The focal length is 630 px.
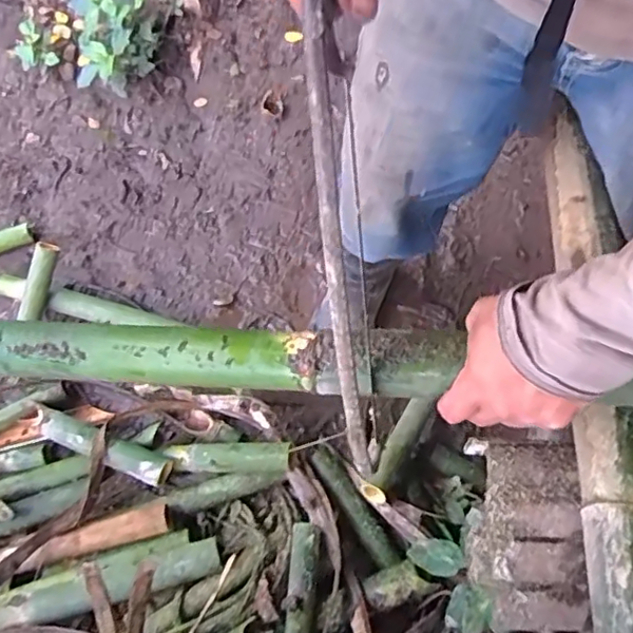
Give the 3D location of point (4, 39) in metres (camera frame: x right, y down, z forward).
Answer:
(-0.634, -0.564, 1.275)

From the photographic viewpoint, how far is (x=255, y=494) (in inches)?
39.60

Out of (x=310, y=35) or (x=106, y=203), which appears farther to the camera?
(x=106, y=203)

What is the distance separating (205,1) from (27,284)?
70.6 centimetres

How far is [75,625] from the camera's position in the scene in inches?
33.93

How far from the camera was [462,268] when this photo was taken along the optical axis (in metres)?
1.190

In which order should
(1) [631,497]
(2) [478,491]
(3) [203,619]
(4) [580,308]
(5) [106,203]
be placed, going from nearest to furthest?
1. (4) [580,308]
2. (1) [631,497]
3. (3) [203,619]
4. (2) [478,491]
5. (5) [106,203]

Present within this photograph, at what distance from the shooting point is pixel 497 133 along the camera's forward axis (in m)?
0.581

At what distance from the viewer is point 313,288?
116.5 cm

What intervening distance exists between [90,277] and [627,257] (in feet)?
3.258

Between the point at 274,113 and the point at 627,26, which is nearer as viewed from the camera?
the point at 627,26

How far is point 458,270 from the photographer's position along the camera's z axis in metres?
1.189

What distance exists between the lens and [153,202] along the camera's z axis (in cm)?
122.9

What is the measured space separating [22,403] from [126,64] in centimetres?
68.3

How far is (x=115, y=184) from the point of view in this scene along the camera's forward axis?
1234mm

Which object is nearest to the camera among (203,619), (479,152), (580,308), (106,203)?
(580,308)

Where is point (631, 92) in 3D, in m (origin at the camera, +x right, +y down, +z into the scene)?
(0.239, -0.170, 0.476)

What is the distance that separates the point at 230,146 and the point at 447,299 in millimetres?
537

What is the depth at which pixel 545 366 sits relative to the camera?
409 millimetres

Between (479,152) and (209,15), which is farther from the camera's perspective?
(209,15)

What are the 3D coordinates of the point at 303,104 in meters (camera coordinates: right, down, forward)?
(-0.027, -0.437, 1.295)

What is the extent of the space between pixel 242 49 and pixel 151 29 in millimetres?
189

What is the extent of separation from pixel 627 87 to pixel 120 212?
96.5 cm
